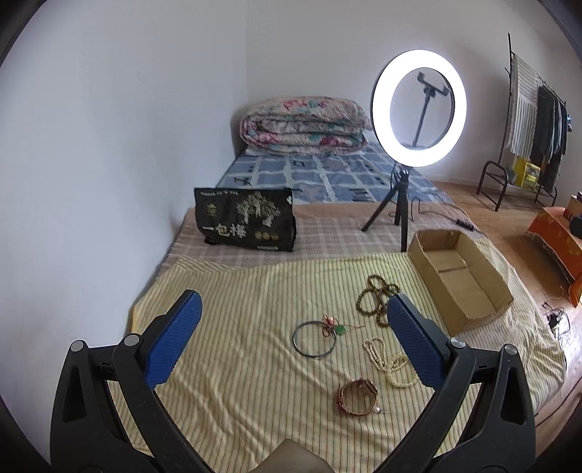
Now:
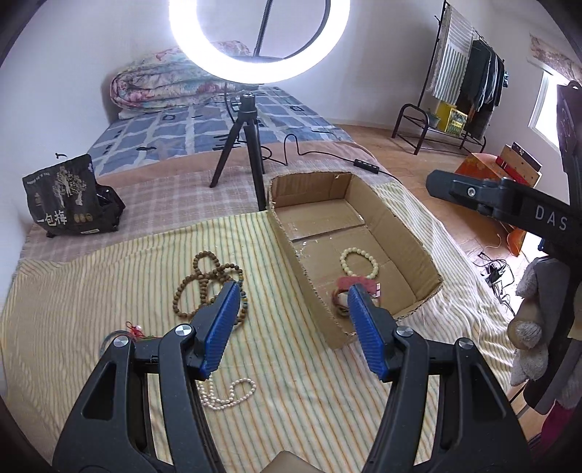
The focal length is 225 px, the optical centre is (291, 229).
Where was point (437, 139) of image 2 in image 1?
[514, 194]
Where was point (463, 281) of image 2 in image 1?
[526, 309]
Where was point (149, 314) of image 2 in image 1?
[338, 311]
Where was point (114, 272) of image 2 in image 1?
[302, 280]
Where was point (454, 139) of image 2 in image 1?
[530, 194]
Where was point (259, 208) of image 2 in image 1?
[401, 250]
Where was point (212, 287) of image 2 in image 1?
[381, 297]
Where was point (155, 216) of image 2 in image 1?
[327, 246]
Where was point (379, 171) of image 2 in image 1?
[473, 229]
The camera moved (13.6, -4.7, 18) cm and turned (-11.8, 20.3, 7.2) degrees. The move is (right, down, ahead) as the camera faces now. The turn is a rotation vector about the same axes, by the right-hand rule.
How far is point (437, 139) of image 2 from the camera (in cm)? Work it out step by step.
Match in image 1: (514, 194)
Lens distortion: too large to triangulate
Depth ≈ 209.4 cm
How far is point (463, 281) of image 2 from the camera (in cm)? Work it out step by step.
Match in image 1: (526, 309)
Lens distortion: too large to triangulate
Depth ≈ 32.0 cm
